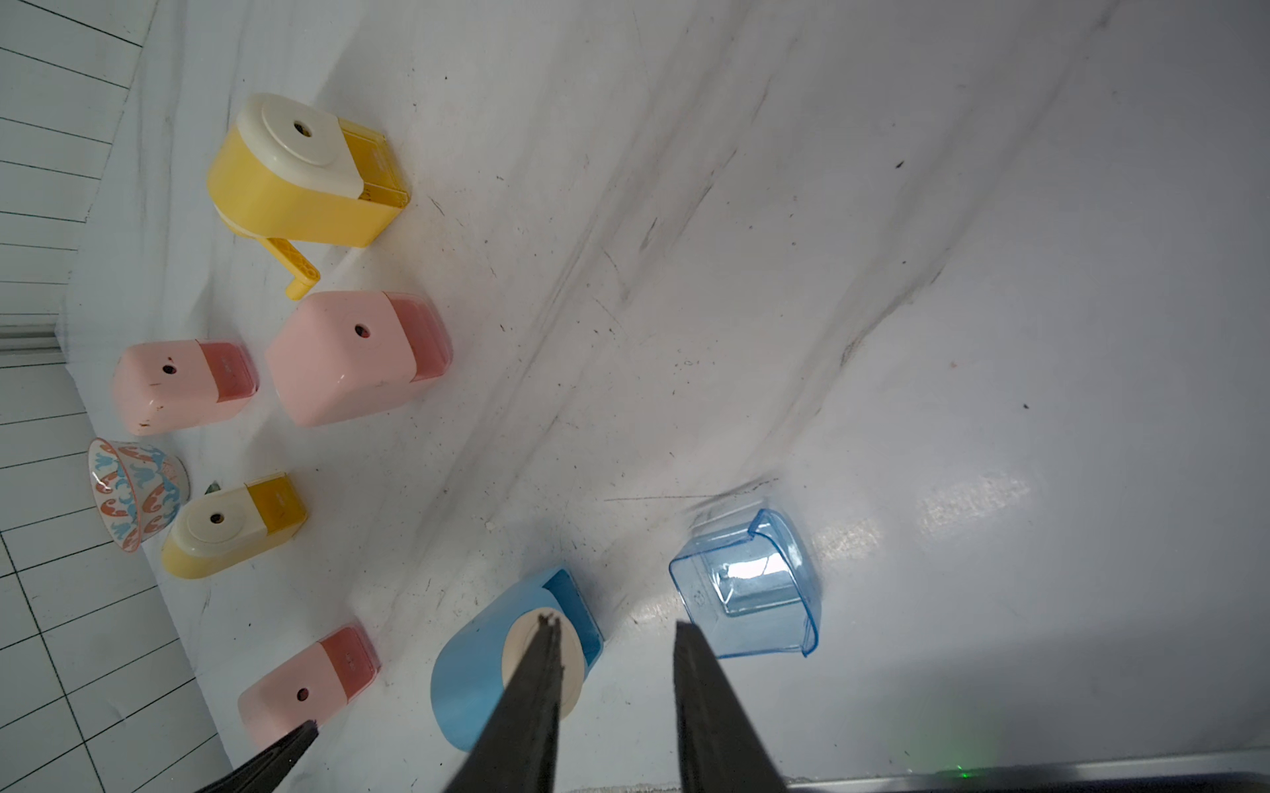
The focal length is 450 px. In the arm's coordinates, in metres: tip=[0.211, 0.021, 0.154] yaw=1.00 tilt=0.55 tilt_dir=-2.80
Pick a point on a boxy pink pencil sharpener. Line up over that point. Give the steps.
Boxy pink pencil sharpener: pixel (315, 684)
Where the gripper would land: (748, 469)
Offset right in the image: about -0.325 m
Offset up in the image: about -0.203 m
Image right, in the arm's axes = (cos(yaw), sin(yaw)) = (cos(1.00), sin(1.00)) = (0.540, 0.841)
Image up, in the arm's axes = (-sin(yaw), cos(yaw)) = (-0.841, 0.540)
Move = offset right * image right + offset up * image up = -0.325 * (0.540, 0.841) + (-0.203) * (-0.841, 0.540) = (-0.005, -0.383) m
Target = tip + move = (0.211, 0.021) + (-0.005, -0.383) = (0.206, -0.362) m
Length of the move = sqrt((-0.005)^2 + (-0.383)^2) = 0.383 m
Already lined up (within 0.02 m)? 0.383 >= 0.02, so no
